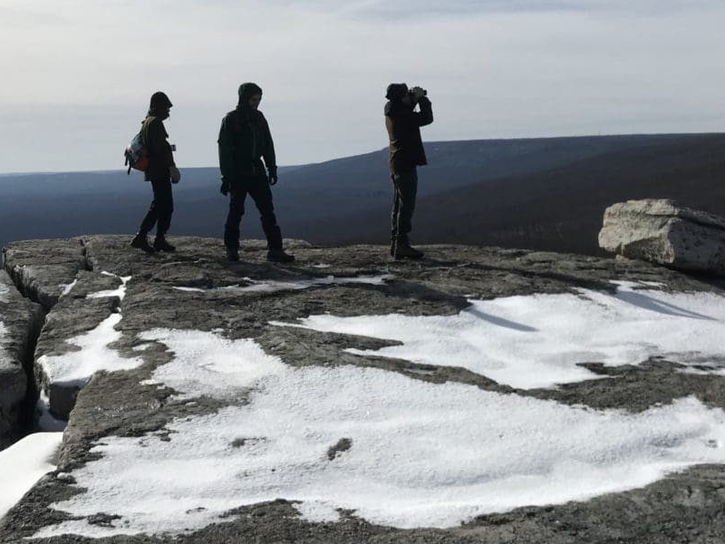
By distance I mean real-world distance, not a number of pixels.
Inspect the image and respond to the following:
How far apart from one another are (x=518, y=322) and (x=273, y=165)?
4.72 m

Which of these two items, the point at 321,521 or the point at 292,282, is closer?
the point at 321,521

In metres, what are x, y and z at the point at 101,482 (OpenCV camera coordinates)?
(-1.79, 1.45, 6.11)

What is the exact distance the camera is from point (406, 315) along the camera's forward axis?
10.9 metres

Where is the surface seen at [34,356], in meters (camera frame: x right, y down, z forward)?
(-3.48, 0.90, 9.39)

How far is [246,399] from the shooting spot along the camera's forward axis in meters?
7.77

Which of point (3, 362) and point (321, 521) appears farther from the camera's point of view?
point (3, 362)

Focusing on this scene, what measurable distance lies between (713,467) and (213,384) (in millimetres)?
4182

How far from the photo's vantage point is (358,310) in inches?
438

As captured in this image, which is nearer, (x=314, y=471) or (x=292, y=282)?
(x=314, y=471)

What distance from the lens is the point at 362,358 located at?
9.04 metres

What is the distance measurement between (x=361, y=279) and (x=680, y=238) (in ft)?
16.3

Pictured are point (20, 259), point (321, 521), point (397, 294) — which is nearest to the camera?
point (321, 521)

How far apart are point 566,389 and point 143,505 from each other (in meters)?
4.23

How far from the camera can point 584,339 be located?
1024 centimetres

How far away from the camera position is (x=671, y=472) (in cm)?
659

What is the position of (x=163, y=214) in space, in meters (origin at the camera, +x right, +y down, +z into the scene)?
(-3.29, -0.95, 14.61)

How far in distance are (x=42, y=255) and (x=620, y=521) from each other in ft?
38.1

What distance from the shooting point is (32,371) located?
9.45 metres

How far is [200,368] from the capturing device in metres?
8.60

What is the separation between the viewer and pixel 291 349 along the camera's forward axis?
362 inches

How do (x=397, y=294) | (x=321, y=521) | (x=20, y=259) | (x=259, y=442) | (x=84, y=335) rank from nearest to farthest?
(x=321, y=521) < (x=259, y=442) < (x=84, y=335) < (x=397, y=294) < (x=20, y=259)

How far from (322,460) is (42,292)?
23.4 ft
